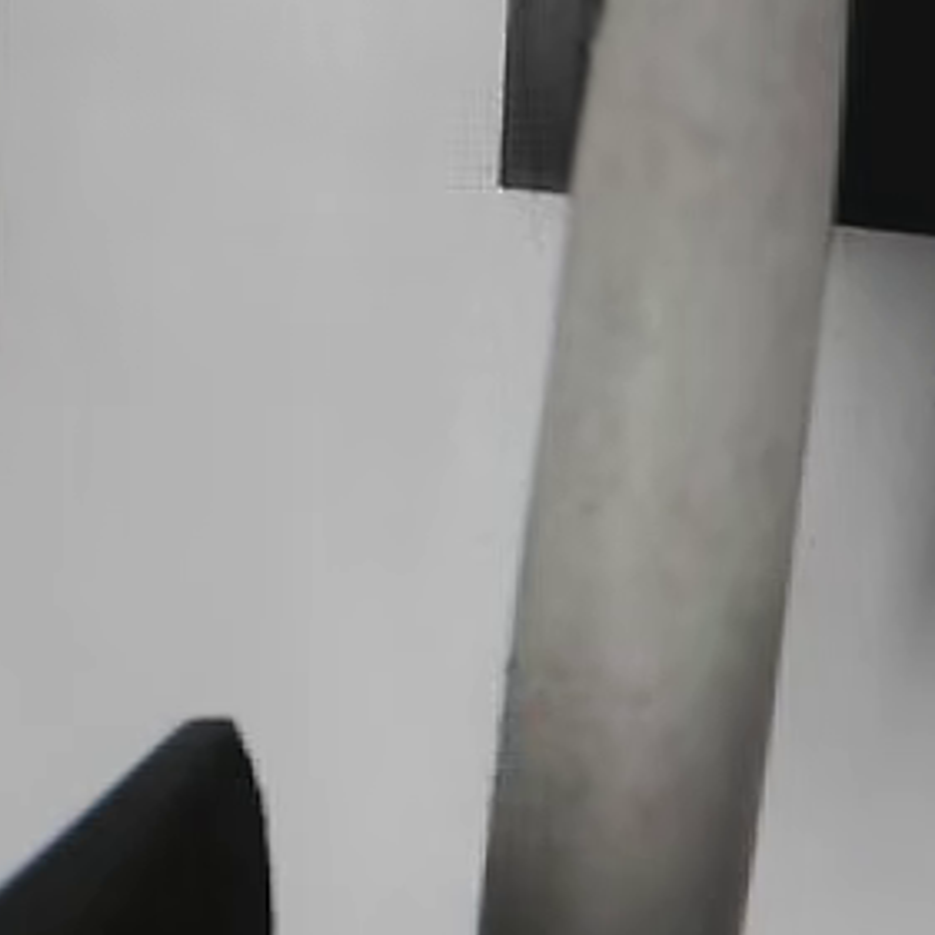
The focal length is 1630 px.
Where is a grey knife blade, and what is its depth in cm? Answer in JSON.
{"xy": [660, 603], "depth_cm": 10.6}
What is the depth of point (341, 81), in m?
0.241
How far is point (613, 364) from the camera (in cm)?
10.3
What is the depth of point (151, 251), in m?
0.254
